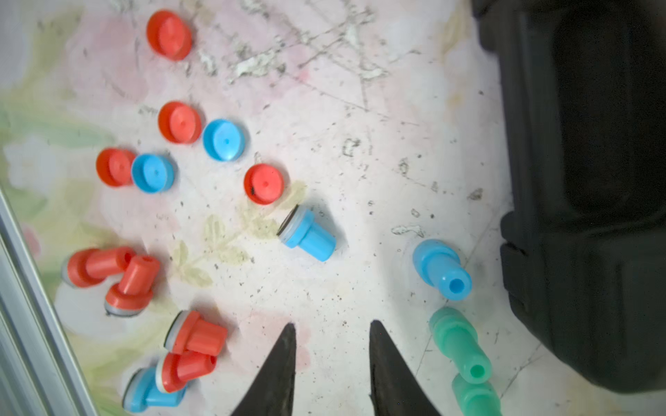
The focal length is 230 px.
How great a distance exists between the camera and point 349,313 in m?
0.17

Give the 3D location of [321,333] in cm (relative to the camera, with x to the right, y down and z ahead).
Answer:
(-0.6, 9.2, 17.5)

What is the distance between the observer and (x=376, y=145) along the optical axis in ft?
0.51

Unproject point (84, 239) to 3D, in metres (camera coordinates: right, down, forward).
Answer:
(-0.191, 0.026, 0.181)

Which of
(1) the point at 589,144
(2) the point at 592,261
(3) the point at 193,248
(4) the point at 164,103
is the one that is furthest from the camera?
(3) the point at 193,248

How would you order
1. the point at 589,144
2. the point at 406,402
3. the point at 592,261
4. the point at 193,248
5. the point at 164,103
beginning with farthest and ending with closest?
the point at 193,248
the point at 164,103
the point at 589,144
the point at 592,261
the point at 406,402

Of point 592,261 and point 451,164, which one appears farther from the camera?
point 451,164

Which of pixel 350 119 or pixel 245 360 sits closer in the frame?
pixel 350 119

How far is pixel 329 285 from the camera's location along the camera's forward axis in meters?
0.17

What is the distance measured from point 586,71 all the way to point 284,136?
0.547 feet

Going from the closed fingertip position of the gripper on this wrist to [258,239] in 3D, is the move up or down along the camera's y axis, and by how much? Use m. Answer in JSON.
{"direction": "up", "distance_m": 0.026}

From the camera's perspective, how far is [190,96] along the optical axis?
161mm

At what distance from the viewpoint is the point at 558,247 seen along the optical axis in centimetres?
10.5

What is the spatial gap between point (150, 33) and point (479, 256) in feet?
0.85

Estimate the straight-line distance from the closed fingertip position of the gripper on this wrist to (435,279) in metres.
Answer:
0.07

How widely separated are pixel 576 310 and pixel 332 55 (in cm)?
17.8

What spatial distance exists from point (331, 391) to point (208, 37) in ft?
0.84

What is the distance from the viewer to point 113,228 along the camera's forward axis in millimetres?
178

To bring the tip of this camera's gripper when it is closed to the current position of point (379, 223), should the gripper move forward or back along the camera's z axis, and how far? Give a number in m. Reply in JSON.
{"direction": "forward", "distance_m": 0.066}

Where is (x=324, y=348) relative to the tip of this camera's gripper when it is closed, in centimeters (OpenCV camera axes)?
(-0.5, 5.2, 8.2)

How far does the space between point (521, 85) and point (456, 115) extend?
0.04 metres

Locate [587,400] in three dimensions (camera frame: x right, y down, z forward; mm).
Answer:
(184, 131, 166)

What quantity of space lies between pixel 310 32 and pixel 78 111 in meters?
0.18

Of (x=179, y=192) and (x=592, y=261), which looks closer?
(x=592, y=261)

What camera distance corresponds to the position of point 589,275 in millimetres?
97

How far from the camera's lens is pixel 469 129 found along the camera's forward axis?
14.9 cm

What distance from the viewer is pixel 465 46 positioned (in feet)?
0.47
